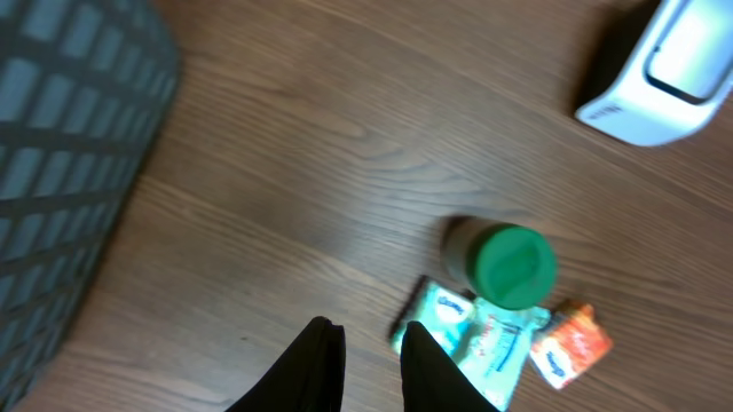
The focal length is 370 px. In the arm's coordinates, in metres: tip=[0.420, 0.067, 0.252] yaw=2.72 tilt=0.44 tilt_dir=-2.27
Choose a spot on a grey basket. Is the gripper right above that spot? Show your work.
Grey basket: at (89, 56)
Spot straight below the gripper: (331, 234)
Error right in the image ≈ -0.125 m
Error up in the image ≈ 0.104 m
Image right, in the arm's axes = (cos(yaw), sin(yaw)) = (cos(2.72), sin(2.72)) = (-0.912, 0.409)
Image up, in the arm's axes = (-sin(yaw), cos(yaw)) = (-0.409, -0.912)
Move = error right × image right + error up × image up = -0.125 × (-0.912, 0.409) + 0.104 × (-0.409, -0.912) = (0.071, -0.146) m
Target = tip + move = (0.420, 0.067) + (0.071, -0.146) = (0.491, -0.079) m
Length of the move = √(0.071² + (-0.146)²) = 0.162 m
Lined up (within 0.02 m)? 0.162 ≥ 0.02, so no
